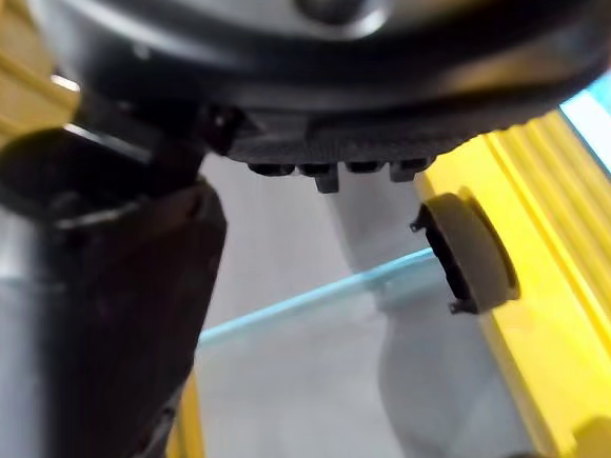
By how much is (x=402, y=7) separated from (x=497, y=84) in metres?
0.019

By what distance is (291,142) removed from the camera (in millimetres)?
66

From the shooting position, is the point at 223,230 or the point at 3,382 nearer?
the point at 3,382

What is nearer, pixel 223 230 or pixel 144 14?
pixel 144 14

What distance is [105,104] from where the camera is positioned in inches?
2.07

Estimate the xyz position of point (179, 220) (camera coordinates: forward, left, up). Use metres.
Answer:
(0.059, 0.023, 0.001)

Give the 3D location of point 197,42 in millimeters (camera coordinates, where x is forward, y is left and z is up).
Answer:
(47, 15, 27)

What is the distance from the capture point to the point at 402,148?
0.068 metres

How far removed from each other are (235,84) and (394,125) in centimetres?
2.9

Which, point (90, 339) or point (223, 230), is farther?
point (223, 230)

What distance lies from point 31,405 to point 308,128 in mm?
63

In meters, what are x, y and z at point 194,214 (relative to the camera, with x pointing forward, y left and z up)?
(0.062, 0.021, 0.003)

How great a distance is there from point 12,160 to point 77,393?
0.036 meters

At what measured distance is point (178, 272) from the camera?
0.204ft

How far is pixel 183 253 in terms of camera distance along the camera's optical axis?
62 millimetres

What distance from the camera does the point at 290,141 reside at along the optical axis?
0.066 m

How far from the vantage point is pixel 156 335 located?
0.062 m

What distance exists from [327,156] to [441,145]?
2.4cm

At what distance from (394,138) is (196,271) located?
1.91 inches

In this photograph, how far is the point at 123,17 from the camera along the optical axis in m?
0.045

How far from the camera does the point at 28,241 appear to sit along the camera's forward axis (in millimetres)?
42
